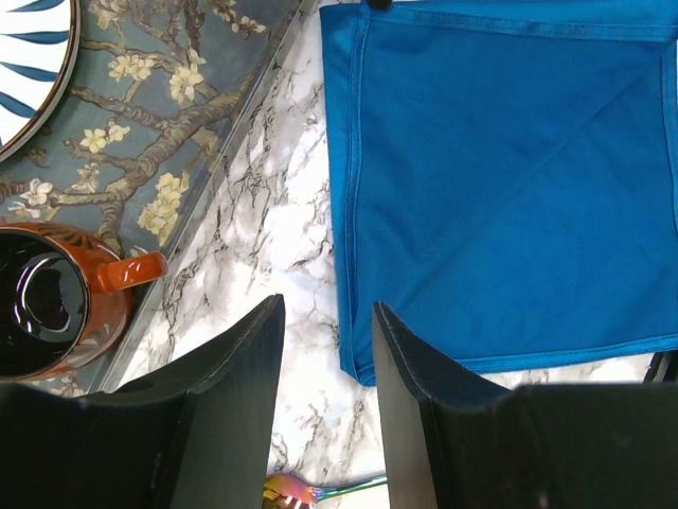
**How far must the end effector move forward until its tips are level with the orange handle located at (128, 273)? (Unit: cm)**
Approx. 4.2 cm.

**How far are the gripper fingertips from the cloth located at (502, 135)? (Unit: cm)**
Something like 19.5 cm.

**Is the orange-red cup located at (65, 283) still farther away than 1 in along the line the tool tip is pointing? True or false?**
True.

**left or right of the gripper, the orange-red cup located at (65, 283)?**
Going by the photo, left.

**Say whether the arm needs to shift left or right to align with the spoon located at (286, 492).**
Going by the photo, left.

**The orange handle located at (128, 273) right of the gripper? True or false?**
False.

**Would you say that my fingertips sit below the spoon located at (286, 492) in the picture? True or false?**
False.

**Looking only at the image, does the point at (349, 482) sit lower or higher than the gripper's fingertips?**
In the image, the point at (349, 482) appears lower than the gripper's fingertips.

